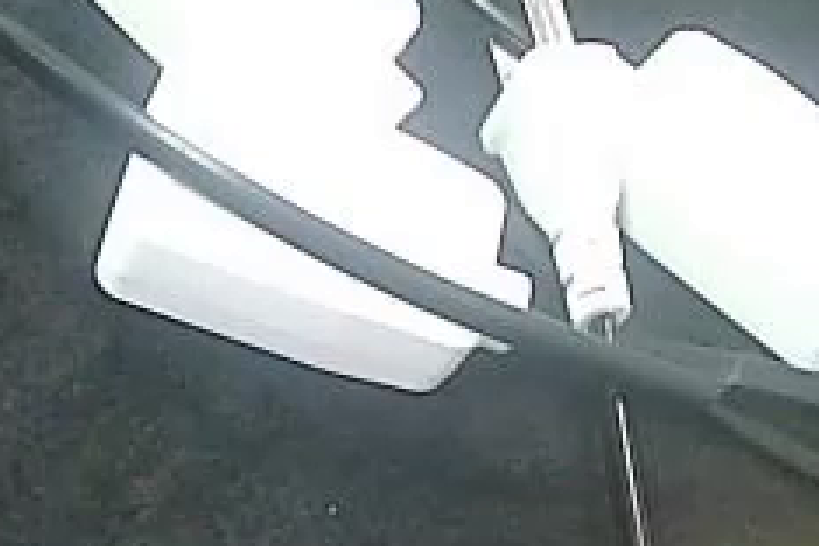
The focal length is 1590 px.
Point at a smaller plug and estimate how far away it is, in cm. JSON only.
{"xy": [554, 127], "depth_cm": 21.7}
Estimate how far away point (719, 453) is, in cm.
22.6
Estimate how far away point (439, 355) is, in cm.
20.7
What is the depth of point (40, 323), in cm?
20.2
